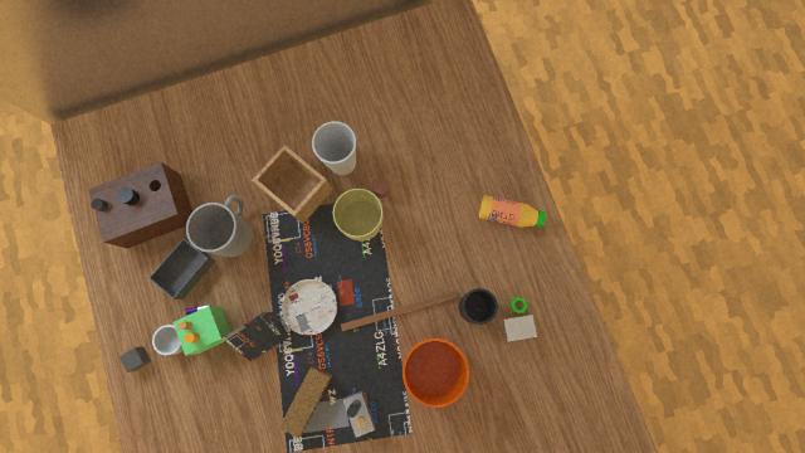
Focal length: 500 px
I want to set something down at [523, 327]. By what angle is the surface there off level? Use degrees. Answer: 0 deg.
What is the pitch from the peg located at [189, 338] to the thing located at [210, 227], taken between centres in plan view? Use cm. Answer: 18.2 centimeters.
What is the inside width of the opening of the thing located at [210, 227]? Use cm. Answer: 7.6 centimeters.
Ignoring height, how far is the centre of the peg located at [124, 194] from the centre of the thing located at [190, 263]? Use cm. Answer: 13.8 centimeters.
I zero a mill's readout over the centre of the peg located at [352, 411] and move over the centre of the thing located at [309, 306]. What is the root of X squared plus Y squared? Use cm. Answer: 18.4 centimeters.
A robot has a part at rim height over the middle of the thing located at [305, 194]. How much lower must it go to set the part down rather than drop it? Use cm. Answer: 6.5 centimeters.
